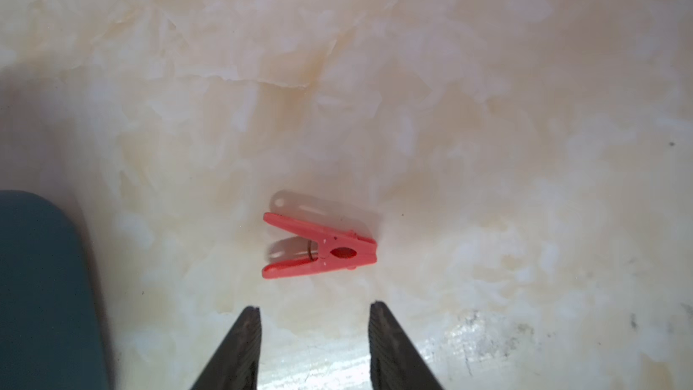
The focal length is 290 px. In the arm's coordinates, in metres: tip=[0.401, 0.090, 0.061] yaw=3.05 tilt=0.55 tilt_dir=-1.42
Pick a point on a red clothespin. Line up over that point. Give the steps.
Red clothespin: at (323, 251)
Where the gripper would land: (332, 274)
Offset right in the image ≈ -0.003 m
Offset up in the image ≈ 0.014 m
Image right, in the arm's axes = (cos(yaw), sin(yaw)) = (cos(3.05), sin(3.05)) = (-0.996, 0.091)
Image up, in the arm's axes = (-sin(yaw), cos(yaw)) = (-0.091, -0.996)
Move = offset right * image right + offset up * image up = -0.003 * (-0.996, 0.091) + 0.014 * (-0.091, -0.996) = (0.002, -0.014) m
Target = tip + move = (0.401, 0.090) + (0.002, -0.014) = (0.403, 0.076) m
Length of the move = sqrt(0.002^2 + (-0.014)^2) = 0.014 m
Already lined up (within 0.02 m)? 0.014 < 0.02, so yes
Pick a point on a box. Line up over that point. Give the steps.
Box: at (6, 267)
Where the gripper would land: (332, 274)
Offset right in the image ≈ -0.129 m
Offset up in the image ≈ 0.011 m
Image right, in the arm's axes = (cos(yaw), sin(yaw)) = (cos(3.05), sin(3.05)) = (-0.996, 0.091)
Image up, in the arm's axes = (-sin(yaw), cos(yaw)) = (-0.091, -0.996)
Move = offset right * image right + offset up * image up = -0.129 * (-0.996, 0.091) + 0.011 * (-0.091, -0.996) = (0.127, -0.023) m
Target = tip + move = (0.401, 0.090) + (0.127, -0.023) = (0.528, 0.067) m
Length of the move = sqrt(0.127^2 + (-0.023)^2) = 0.129 m
Already lined up (within 0.02 m)? 0.129 >= 0.02, so no
